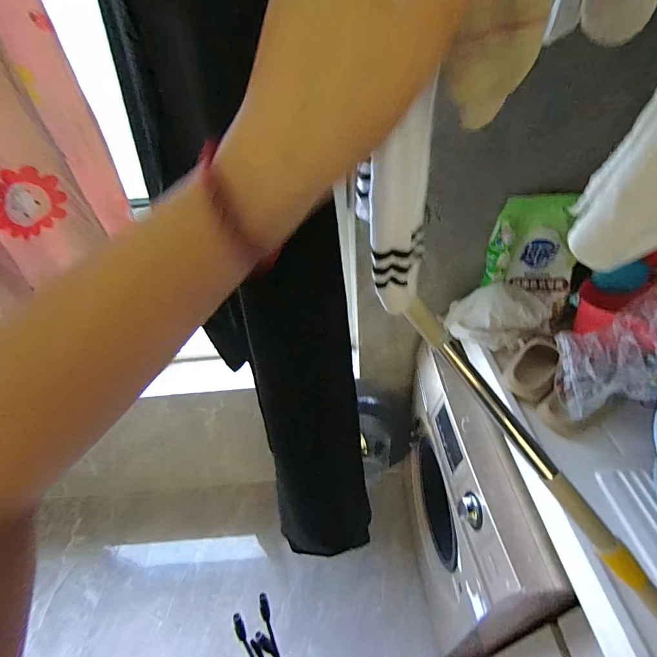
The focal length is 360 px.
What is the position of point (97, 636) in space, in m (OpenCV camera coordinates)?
(-0.774, 1.032, 1.214)

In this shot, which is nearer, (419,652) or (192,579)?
(419,652)

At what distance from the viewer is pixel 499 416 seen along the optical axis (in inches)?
17.63

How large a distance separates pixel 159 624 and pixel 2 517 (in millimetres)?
1471

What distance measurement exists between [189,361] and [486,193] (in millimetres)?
1020

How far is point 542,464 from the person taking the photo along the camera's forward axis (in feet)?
1.447

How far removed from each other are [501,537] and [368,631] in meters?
0.865

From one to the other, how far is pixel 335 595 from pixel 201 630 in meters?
0.460

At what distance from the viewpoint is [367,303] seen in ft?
3.273

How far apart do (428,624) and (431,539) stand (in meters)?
0.259

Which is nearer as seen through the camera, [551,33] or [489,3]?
[489,3]

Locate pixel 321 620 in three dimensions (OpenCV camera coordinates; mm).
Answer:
(-24, 962, 1192)

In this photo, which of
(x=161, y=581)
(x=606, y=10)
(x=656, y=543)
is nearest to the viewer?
(x=606, y=10)

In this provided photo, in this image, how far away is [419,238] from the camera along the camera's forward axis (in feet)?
1.154

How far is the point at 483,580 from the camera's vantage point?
0.667 metres

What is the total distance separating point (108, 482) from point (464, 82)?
1880 millimetres

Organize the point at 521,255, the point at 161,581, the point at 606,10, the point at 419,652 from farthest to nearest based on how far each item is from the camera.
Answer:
1. the point at 161,581
2. the point at 419,652
3. the point at 521,255
4. the point at 606,10

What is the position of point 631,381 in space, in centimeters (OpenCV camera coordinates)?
(50.2, 8.8, 59.9)

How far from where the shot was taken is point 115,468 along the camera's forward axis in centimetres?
154.8

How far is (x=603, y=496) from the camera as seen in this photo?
23.48 inches

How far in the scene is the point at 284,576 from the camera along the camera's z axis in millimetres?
1309

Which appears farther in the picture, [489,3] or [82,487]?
[82,487]

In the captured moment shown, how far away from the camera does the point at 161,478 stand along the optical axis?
160.7 cm
